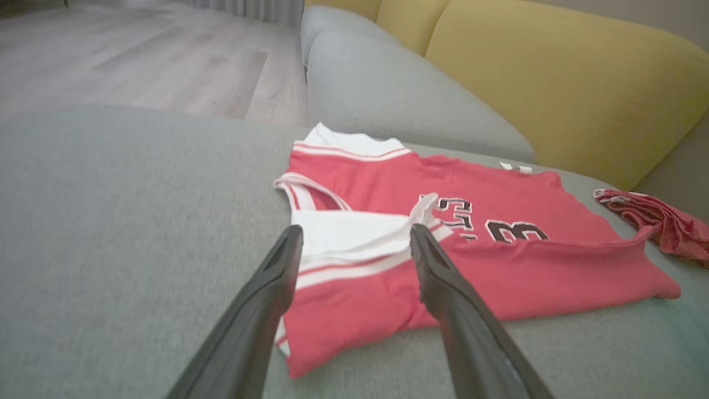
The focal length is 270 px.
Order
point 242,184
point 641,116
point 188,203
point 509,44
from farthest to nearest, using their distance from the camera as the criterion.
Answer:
point 509,44, point 641,116, point 242,184, point 188,203

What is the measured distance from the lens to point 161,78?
48.93 inches

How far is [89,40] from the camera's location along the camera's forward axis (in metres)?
1.410

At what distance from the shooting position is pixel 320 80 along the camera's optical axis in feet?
2.957

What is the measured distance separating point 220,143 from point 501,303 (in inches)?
12.55

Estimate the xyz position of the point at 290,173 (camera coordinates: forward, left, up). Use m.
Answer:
(0.266, 0.063, 0.038)

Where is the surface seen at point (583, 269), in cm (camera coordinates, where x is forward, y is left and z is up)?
(26.9, -23.5, -5.9)

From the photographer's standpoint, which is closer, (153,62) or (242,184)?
(242,184)

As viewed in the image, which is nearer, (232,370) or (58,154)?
(232,370)

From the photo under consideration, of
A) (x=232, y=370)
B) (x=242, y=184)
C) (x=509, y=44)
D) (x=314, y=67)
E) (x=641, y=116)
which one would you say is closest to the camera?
(x=232, y=370)

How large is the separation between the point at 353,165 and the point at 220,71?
156.1cm

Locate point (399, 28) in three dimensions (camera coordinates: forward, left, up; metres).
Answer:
(1.810, -0.304, 1.246)

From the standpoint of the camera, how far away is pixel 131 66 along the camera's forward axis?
127.5 cm

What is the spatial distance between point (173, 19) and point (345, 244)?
2.890 meters

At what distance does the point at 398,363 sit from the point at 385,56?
1.033m

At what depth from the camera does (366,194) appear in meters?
0.278

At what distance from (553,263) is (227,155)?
352 millimetres

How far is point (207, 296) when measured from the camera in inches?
6.70

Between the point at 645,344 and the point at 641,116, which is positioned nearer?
the point at 645,344

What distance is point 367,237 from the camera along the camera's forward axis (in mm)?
211

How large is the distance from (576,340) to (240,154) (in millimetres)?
358

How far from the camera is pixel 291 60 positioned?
6.462ft

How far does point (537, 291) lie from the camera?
0.745ft
